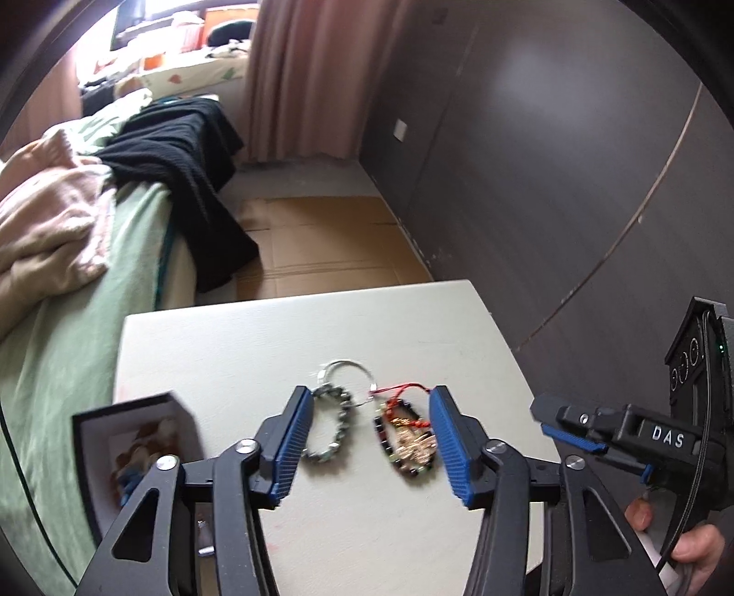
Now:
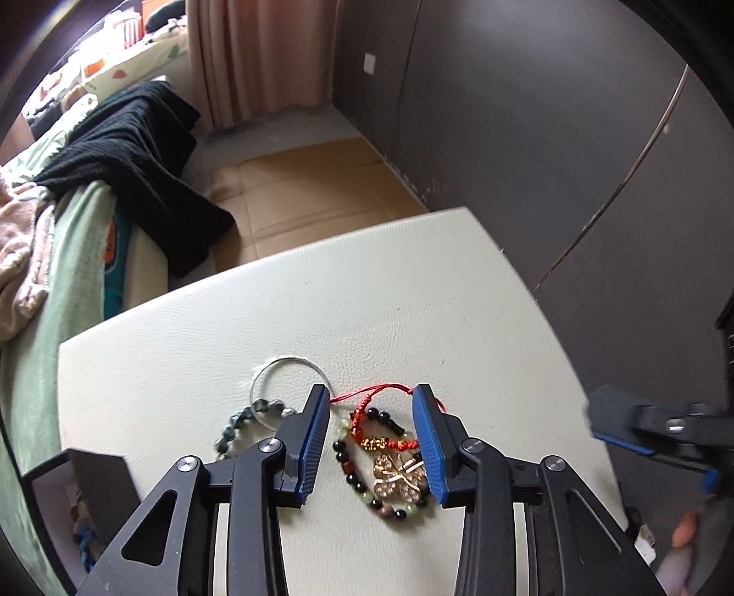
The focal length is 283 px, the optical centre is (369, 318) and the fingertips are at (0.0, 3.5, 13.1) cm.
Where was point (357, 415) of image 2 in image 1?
[391, 402]
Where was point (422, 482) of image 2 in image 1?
[430, 451]
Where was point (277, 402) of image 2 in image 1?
[339, 387]
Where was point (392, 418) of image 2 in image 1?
[412, 407]
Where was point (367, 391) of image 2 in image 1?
[399, 387]
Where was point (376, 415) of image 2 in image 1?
[402, 403]
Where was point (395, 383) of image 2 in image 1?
[417, 383]
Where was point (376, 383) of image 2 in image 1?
[405, 382]
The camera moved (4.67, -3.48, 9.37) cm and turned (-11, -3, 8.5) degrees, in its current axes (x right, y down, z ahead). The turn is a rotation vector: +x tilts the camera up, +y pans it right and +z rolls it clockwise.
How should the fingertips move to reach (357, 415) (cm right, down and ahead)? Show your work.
In image 1: (391, 402)
Lens distortion: small
With the camera's turn undone = (391, 402) rotated by (11, 3, -8.5) degrees = (413, 341)
Shift in y = 341 - 415 = -74 px
Pixels from centre = 341 - 318 = 23 px
Depth = (focal length · move down - pixels from centre · move ahead) / shift = (283 · (-3.48) - 23 · 9.37) / (-74) = (-984.84 - 215.51) / (-74) = -1200.35 / (-74) = 16.2 cm
Right of the camera ≈ -0.7 cm
Down from the camera ≈ 5.8 cm
From the fingertips = (right, down, depth) - fingertips = (-0.7, 5.8, 16.2) - (0.0, 3.5, 13.1) = (-0.7, 2.3, 3.1) cm
Between the fingers? no
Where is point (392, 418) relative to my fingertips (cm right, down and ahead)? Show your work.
In image 1: (412, 407)
Lens distortion: small
With the camera's turn undone = (412, 407) rotated by (11, 3, -8.5) degrees = (434, 343)
Shift in y = 343 - 418 = -75 px
Pixels from centre = 343 - 318 = 25 px
Depth = (focal length · move down - pixels from centre · move ahead) / shift = (283 · (-3.48) - 25 · 9.37) / (-75) = (-984.84 - 234.25) / (-75) = -1219.09 / (-75) = 16.3 cm
Right of the camera ≈ 1.4 cm
Down from the camera ≈ 6.0 cm
From the fingertips = (right, down, depth) - fingertips = (1.4, 6.0, 16.3) - (0.0, 3.5, 13.1) = (1.4, 2.5, 3.2) cm
Between the fingers? no
